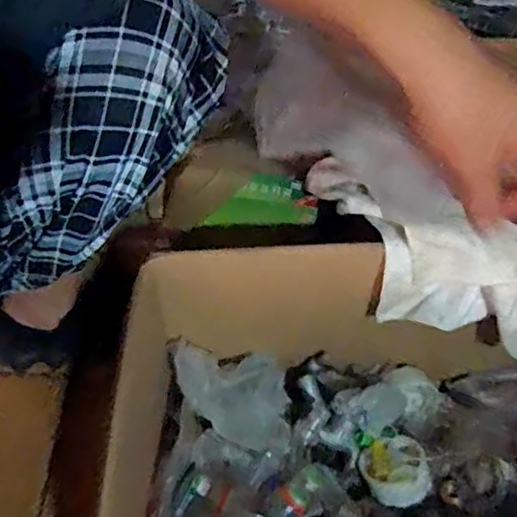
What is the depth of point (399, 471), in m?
0.51
